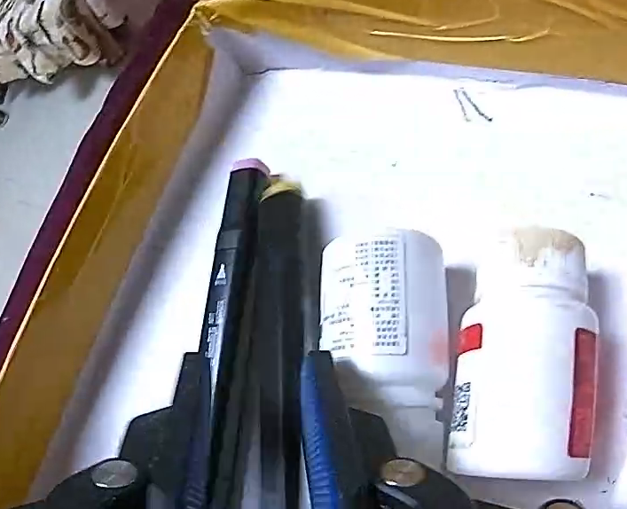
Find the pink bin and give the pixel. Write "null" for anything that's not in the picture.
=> null
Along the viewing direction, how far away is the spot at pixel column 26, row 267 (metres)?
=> I'd estimate 0.255 m.
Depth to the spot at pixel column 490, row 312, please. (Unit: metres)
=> Close to 0.115 m.
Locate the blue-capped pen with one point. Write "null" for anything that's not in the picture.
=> null
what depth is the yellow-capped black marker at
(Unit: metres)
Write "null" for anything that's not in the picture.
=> Its depth is about 0.146 m.
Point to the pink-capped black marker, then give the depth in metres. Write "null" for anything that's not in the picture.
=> column 230, row 307, 0.164 m
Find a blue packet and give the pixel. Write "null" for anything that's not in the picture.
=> null
